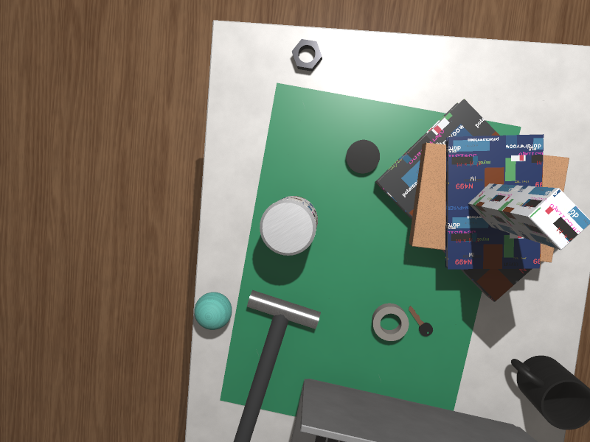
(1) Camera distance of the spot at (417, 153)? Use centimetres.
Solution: 67.4
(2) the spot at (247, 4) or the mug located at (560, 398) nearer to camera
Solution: mug located at (560, 398)
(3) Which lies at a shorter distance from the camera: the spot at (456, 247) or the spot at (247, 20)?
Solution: spot at (456, 247)
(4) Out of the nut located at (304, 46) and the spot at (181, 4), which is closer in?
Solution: nut located at (304, 46)
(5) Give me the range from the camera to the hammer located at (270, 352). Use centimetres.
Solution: 72.9
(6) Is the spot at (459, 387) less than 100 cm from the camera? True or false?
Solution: True.
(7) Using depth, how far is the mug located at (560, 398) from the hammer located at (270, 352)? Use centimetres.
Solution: 43.8
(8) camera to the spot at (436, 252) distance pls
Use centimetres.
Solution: 72.1
